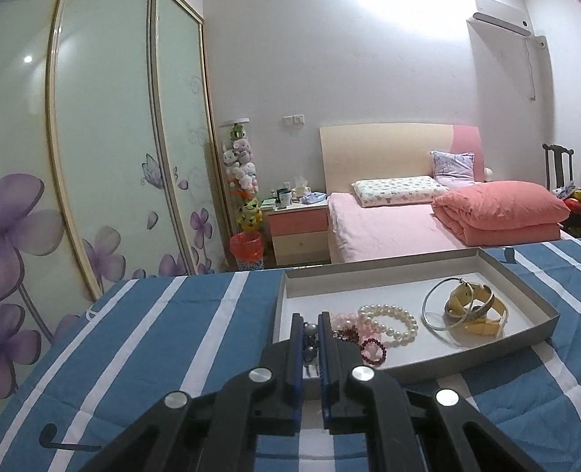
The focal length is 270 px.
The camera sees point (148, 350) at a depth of 307 mm.
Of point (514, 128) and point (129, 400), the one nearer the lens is point (129, 400).
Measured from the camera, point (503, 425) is 133 mm away.
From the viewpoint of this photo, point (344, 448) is 164 mm away.
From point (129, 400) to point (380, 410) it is 300 mm.
